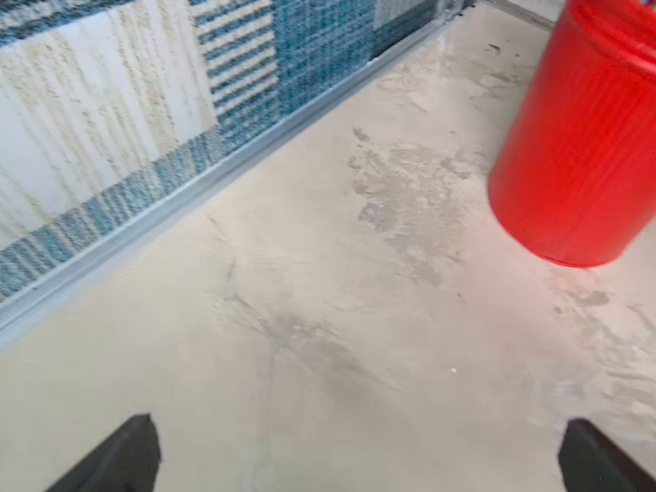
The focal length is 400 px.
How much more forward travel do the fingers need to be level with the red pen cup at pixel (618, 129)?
The remaining forward travel before the fingers are even with the red pen cup at pixel (618, 129) is 132 millimetres.
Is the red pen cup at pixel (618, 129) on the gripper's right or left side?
The red pen cup at pixel (618, 129) is positioned to the gripper's right.
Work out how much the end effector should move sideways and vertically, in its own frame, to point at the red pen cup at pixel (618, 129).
Aligning the claw with the red pen cup at pixel (618, 129) in the tool frame takes 122 millimetres to the right and 32 millimetres up.
